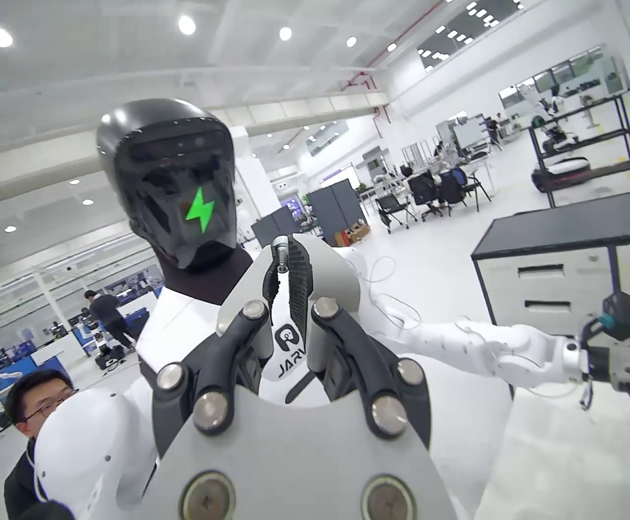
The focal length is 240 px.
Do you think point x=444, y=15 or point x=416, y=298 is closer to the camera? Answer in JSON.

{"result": "point x=416, y=298"}

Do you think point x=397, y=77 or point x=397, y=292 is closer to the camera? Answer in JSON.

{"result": "point x=397, y=292"}

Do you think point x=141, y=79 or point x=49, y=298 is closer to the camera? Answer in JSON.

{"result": "point x=141, y=79"}

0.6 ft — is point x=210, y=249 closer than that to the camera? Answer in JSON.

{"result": false}

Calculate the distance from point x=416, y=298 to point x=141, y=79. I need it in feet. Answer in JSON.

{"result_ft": 16.1}

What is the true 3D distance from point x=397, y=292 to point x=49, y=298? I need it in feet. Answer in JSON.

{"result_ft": 21.2}

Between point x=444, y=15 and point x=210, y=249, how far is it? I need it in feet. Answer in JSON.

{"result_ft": 21.2}

